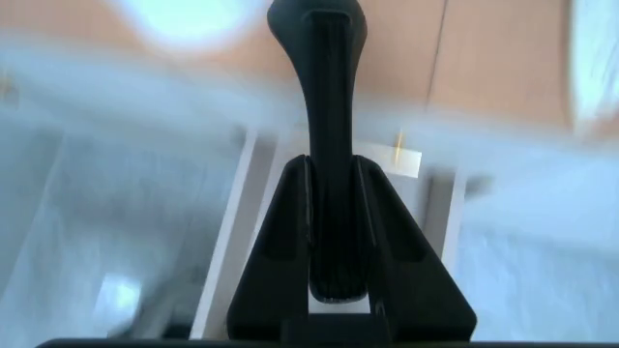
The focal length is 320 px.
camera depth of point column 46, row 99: 49.1 cm
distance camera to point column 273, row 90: 26.9 cm
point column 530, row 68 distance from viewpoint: 24.7 cm
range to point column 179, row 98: 35.1 cm
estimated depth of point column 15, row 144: 98.3 cm
